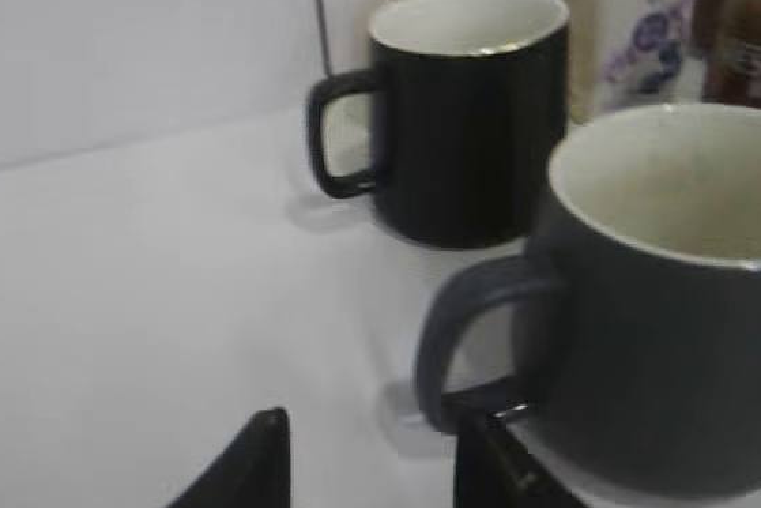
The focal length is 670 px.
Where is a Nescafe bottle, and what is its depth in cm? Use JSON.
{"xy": [749, 68], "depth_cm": 27.6}
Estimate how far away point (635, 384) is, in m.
0.168
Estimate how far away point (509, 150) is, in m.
0.265
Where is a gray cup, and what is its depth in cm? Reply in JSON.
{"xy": [648, 283], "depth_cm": 15.3}
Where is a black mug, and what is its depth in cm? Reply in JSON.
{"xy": [464, 82], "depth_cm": 24.8}
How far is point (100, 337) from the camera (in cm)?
27.0
